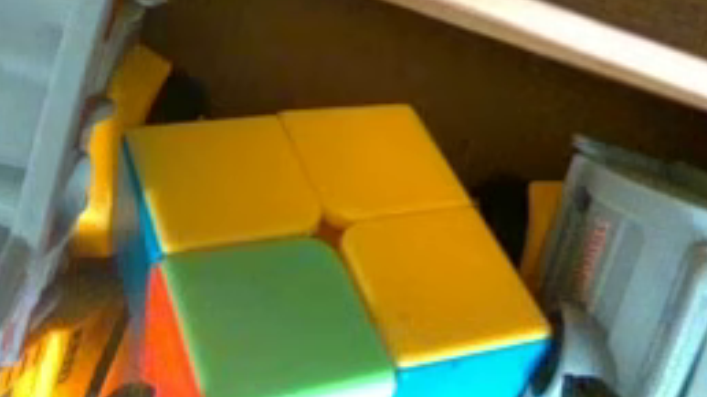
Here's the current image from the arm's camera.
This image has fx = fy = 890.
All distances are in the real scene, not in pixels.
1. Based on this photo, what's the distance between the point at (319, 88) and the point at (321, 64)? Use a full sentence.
The distance from the point at (319, 88) to the point at (321, 64) is 0.5 centimeters.
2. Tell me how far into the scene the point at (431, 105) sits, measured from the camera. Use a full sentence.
The z-distance from the camera to the point at (431, 105) is 17.8 centimeters.
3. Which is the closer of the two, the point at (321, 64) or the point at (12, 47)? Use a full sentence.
Between the point at (321, 64) and the point at (12, 47), the one closer to the camera is the point at (12, 47).
